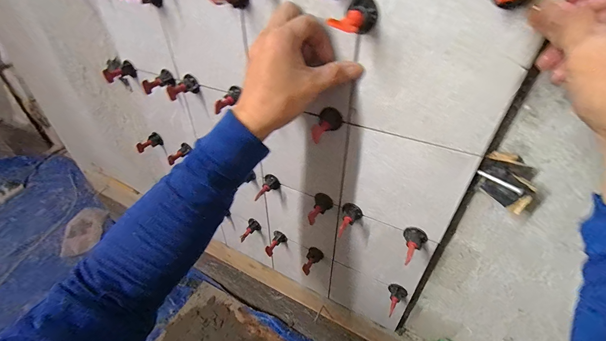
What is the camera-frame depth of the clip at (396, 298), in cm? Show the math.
Edge pixels: (390, 284), (391, 316)
True span parallel to the image plane ≈ 5.5 cm
Span in the image = √((391 − 390)² + (316 − 284)²) = 32 px
Focal length ≈ 270 px
Depth = focal length × true span ÷ span in the image = 270 × 5.5 ÷ 32 = 46.4 cm
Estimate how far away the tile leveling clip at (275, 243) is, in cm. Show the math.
Edge pixels: (282, 232), (269, 256)
True span parallel to the image plane ≈ 5.7 cm
Span in the image = √((282 − 269)² + (256 − 232)²) = 27 px
Depth = focal length × true span ÷ span in the image = 270 × 5.7 ÷ 27 = 57.0 cm
